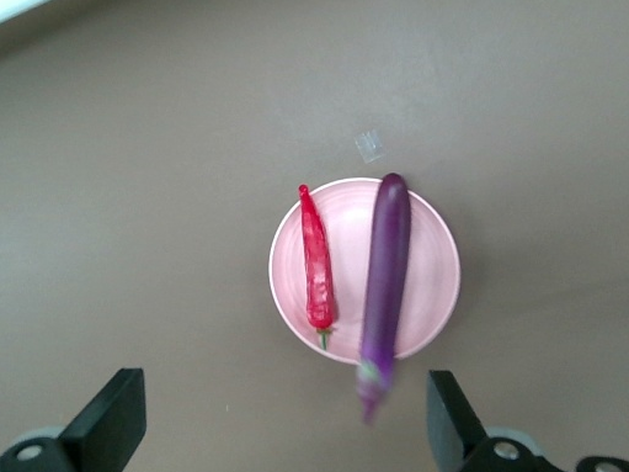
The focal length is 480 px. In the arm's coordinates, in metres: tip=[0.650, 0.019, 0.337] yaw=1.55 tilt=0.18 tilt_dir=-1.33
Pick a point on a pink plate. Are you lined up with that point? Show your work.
Pink plate: pixel (345, 201)
Where the gripper would land: (365, 214)
Error right in the image: about -0.020 m
Error up in the image: about 0.015 m
Image right, in the arm's axes = (cos(yaw), sin(yaw)) = (cos(1.55), sin(1.55)) = (0.021, 1.000)
Image up, in the arm's axes = (-sin(yaw), cos(yaw)) = (-1.000, 0.021)
Move = error right * image right + error up * image up = -0.020 * (0.021, 1.000) + 0.015 * (-1.000, 0.021) = (-0.015, -0.020) m
Goal = tip + move = (0.650, 0.019) + (-0.015, -0.020) = (0.635, -0.001) m
Distance to move = sqrt((-0.015)^2 + (-0.020)^2) = 0.025 m
Lined up (within 0.02 m)? 0.025 >= 0.02, so no
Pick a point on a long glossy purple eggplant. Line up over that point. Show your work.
Long glossy purple eggplant: pixel (392, 222)
Where the gripper would land: (365, 214)
Error right in the image: about 0.028 m
Error up in the image: about -0.001 m
Image right, in the arm's axes = (cos(yaw), sin(yaw)) = (cos(1.55), sin(1.55)) = (0.021, 1.000)
Image up, in the arm's axes = (-sin(yaw), cos(yaw)) = (-1.000, 0.021)
Move = error right * image right + error up * image up = 0.028 * (0.021, 1.000) + (-0.001) * (-1.000, 0.021) = (0.002, 0.028) m
Goal = tip + move = (0.650, 0.019) + (0.002, 0.028) = (0.652, 0.047) m
Distance to move = sqrt(0.002^2 + 0.028^2) = 0.028 m
Lined up before moving (within 0.02 m)? 0.028 >= 0.02, so no
